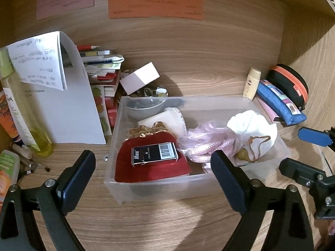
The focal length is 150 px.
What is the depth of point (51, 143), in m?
0.256
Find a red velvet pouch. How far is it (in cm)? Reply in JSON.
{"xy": [153, 169], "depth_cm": 14.9}
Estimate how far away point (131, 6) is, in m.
0.255
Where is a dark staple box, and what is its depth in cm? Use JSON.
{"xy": [154, 155], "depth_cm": 15.9}
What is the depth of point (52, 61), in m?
0.133
